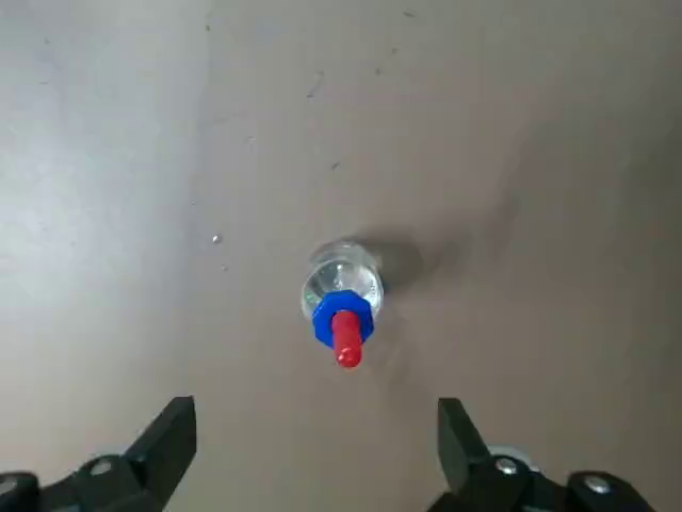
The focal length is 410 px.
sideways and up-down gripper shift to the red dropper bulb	Right: 1.1 cm; up: 0.9 cm.
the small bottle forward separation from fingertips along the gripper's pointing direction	8.5 cm.
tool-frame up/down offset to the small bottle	Up: 2.3 cm.
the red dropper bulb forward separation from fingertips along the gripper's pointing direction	6.4 cm.
